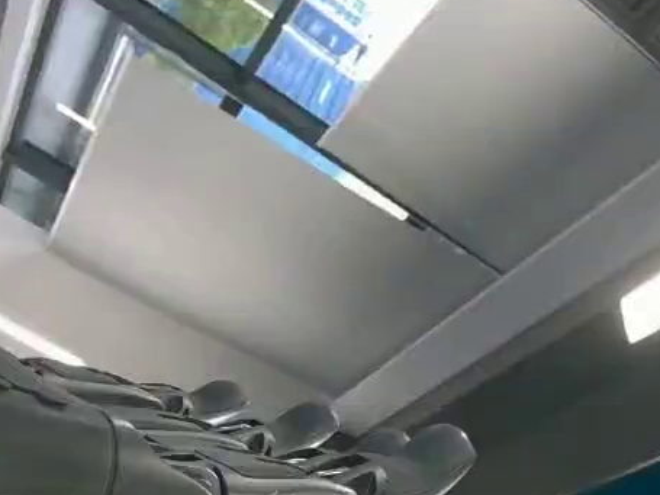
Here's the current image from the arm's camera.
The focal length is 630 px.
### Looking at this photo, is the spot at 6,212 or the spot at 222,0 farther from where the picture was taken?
The spot at 6,212

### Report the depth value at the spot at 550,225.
10.8ft

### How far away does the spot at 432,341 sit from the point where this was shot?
12.2ft

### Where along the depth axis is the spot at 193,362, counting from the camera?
13.3ft

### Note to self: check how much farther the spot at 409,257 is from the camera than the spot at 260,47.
1.6ft

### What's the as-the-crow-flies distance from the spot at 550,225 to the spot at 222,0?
6.5ft

